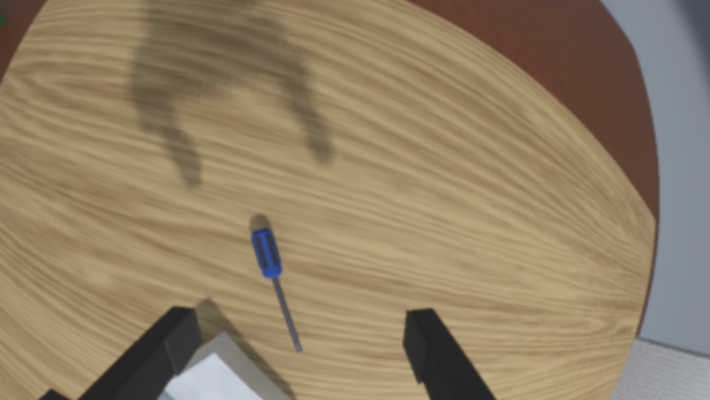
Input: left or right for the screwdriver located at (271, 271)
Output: Left.
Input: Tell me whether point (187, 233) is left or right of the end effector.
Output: Left.
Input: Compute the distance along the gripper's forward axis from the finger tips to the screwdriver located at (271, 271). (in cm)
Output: 9.7 centimeters.
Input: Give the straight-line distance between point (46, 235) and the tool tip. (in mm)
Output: 316 millimeters.
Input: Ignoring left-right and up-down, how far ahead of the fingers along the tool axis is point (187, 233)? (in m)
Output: 0.107 meters.
